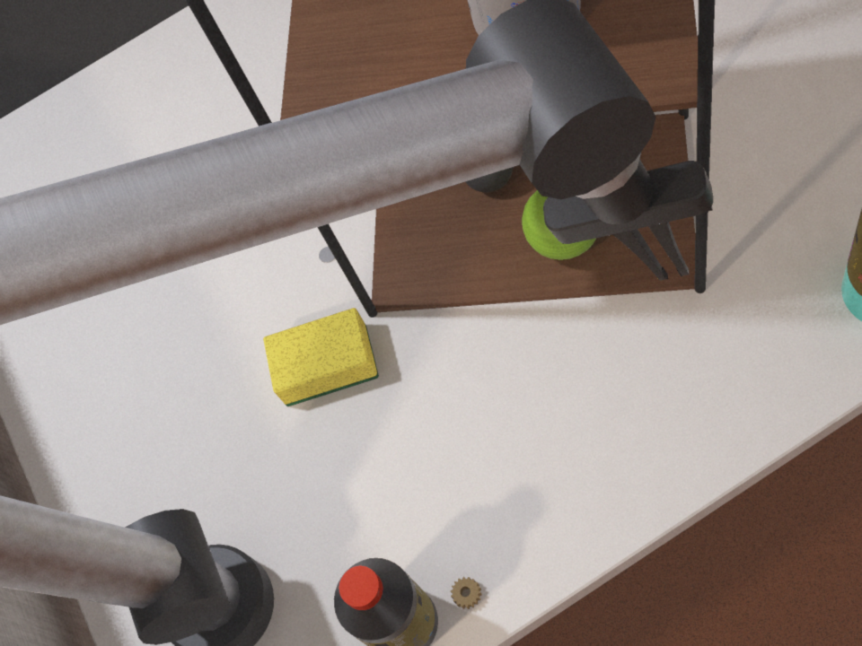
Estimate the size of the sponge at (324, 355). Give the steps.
True size ≈ 9.7 cm
Edge pixels: (269, 373), (369, 341)
Size in the image = √((369 - 269)² + (373 - 341)²) = 105 px
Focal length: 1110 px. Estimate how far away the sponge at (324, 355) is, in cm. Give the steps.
Distance from the camera = focal length · true size / size in the image = 1110 · 9.7 / 105 = 102.5 cm
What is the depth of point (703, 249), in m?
0.941
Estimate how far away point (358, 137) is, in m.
0.532
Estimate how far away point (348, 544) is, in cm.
97.8
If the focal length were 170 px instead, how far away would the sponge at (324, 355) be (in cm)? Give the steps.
Distance from the camera = focal length · true size / size in the image = 170 · 9.7 / 105 = 15.7 cm
